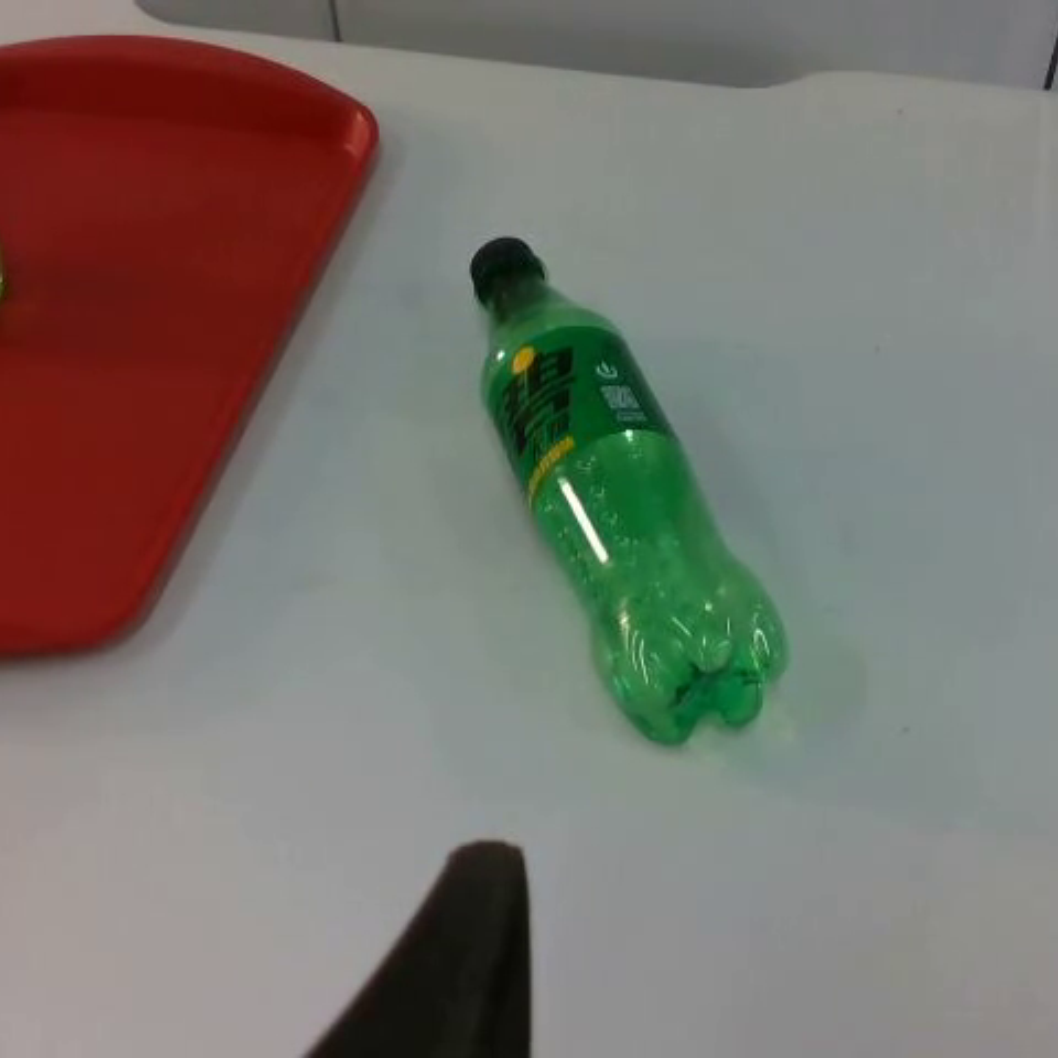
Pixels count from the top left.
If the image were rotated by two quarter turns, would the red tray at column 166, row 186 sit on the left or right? Right.
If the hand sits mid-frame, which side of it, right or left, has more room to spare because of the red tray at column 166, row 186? Right.
